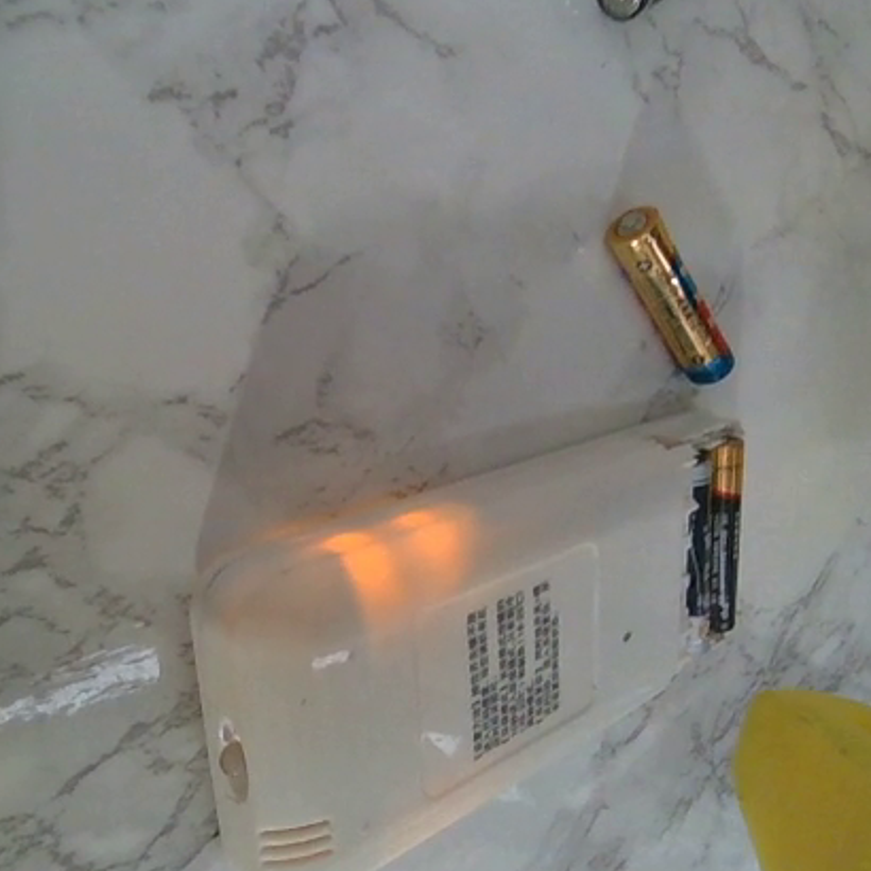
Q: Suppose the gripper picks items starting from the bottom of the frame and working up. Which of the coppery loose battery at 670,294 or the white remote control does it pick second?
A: the coppery loose battery
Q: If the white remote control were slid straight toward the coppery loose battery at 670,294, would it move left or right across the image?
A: right
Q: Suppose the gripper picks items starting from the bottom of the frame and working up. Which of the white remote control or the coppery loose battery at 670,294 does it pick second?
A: the coppery loose battery
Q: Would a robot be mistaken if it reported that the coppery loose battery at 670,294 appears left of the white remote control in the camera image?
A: yes
